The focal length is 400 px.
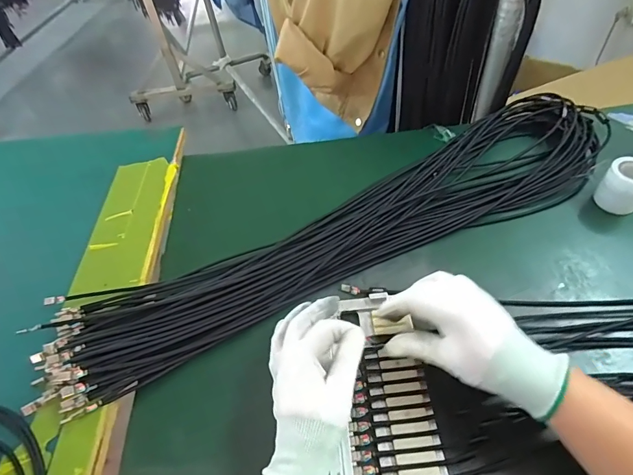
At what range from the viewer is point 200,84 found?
83.44 inches

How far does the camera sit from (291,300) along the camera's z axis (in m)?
0.456

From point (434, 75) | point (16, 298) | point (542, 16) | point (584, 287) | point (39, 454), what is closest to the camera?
point (39, 454)

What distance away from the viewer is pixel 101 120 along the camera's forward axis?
236.4 cm

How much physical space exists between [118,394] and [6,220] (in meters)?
0.702

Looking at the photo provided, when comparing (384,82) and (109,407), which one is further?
(384,82)

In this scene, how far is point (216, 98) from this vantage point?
2.075 m

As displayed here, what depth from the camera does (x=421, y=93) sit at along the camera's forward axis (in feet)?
2.253

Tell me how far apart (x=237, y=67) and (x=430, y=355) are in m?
2.091

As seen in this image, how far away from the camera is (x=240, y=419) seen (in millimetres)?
371

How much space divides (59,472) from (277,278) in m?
0.264

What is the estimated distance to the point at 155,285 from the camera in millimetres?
472

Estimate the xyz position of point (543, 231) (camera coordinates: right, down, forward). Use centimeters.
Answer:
(28.3, -0.8, 49.5)

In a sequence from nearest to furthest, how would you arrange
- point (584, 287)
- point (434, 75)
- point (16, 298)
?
point (584, 287) < point (434, 75) < point (16, 298)

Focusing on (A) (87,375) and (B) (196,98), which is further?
(B) (196,98)

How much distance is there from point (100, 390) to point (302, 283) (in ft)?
0.737

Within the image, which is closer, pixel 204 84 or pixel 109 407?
pixel 109 407

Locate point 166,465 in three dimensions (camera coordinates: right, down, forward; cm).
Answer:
(-12.7, 19.3, 34.4)

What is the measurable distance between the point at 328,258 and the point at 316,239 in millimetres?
30

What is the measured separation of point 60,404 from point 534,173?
58.9 centimetres

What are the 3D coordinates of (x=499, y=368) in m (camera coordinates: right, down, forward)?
(0.142, 0.102, 0.310)

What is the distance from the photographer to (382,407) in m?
0.375

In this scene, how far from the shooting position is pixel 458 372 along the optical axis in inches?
13.01
